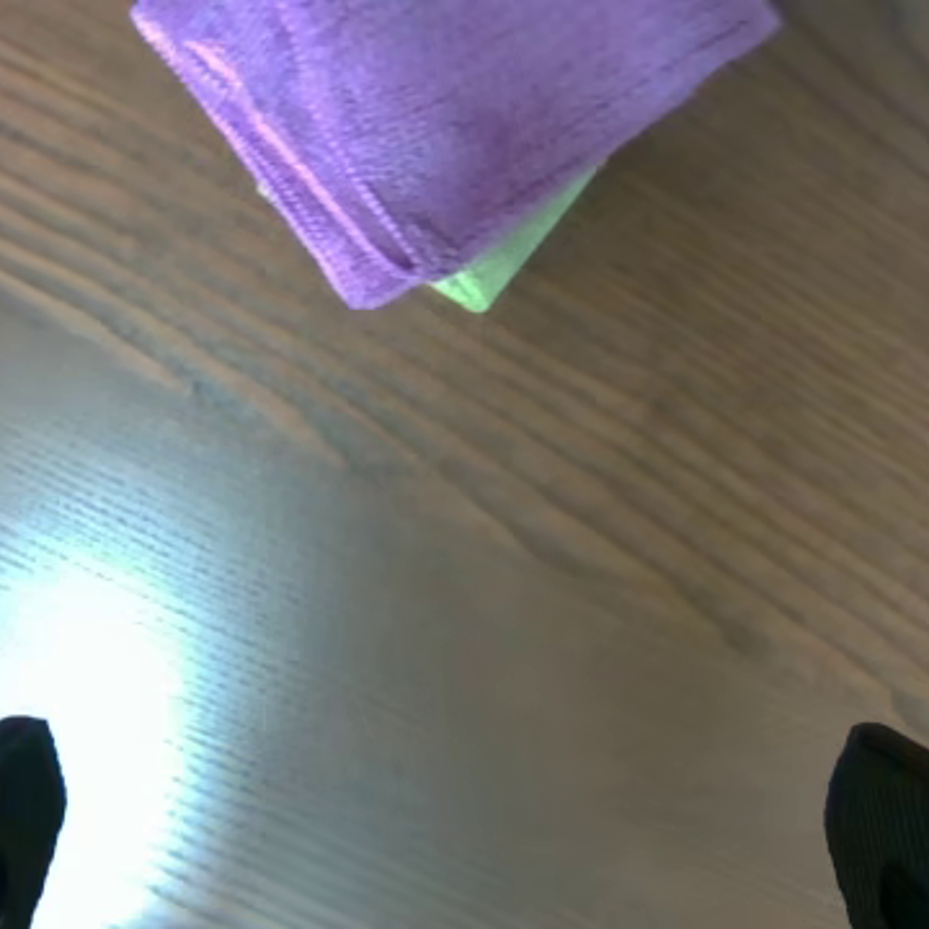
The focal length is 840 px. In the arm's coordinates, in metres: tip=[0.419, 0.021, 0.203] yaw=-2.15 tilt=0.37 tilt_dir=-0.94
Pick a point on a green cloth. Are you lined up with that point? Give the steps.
Green cloth: pixel (478, 282)
Where the gripper would land: (356, 493)
Gap right in the picture ~ 0.036 m
Gap up in the picture ~ 0.073 m
Picture right, in the arm's axes = (cos(yaw), sin(yaw)) = (cos(-2.15), sin(-2.15)) = (-0.547, -0.837)
Picture up, in the arm's axes = (-sin(yaw), cos(yaw)) = (0.837, -0.547)
Move = gap right * picture right + gap up * picture up = 0.036 * (-0.547, -0.837) + 0.073 * (0.837, -0.547) = (0.041, -0.070) m
New position = tip + move = (0.419, 0.021) + (0.041, -0.070) = (0.460, -0.049) m
Length of the move = sqrt(0.041**2 + (-0.070)**2) = 0.081 m
Lined up (within 0.02 m)? 0.081 >= 0.02, so no
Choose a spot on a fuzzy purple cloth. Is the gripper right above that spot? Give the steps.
Fuzzy purple cloth: pixel (416, 114)
Where the gripper would land: (356, 493)
Gap right in the picture ~ 0.013 m
Gap up in the picture ~ 0.113 m
Picture right, in the arm's axes = (cos(yaw), sin(yaw)) = (cos(-2.15), sin(-2.15)) = (-0.547, -0.837)
Picture up, in the arm's axes = (-sin(yaw), cos(yaw)) = (0.837, -0.547)
Move = gap right * picture right + gap up * picture up = 0.013 * (-0.547, -0.837) + 0.113 * (0.837, -0.547) = (0.087, -0.073) m
New position = tip + move = (0.419, 0.021) + (0.087, -0.073) = (0.506, -0.052) m
Length of the move = sqrt(0.087**2 + (-0.073)**2) = 0.114 m
Lined up (within 0.02 m)? 0.114 >= 0.02, so no
